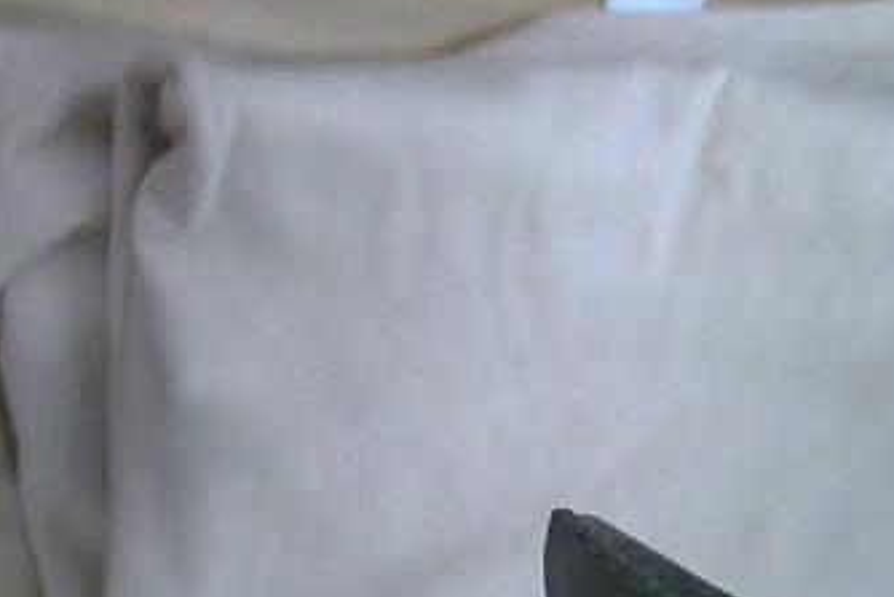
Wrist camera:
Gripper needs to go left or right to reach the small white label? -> Right
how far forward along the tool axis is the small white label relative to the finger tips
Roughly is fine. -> 0.15 metres
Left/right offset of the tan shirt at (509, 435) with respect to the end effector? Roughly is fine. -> Right 0.05 metres
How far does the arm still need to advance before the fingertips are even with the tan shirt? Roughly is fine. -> 0.06 metres
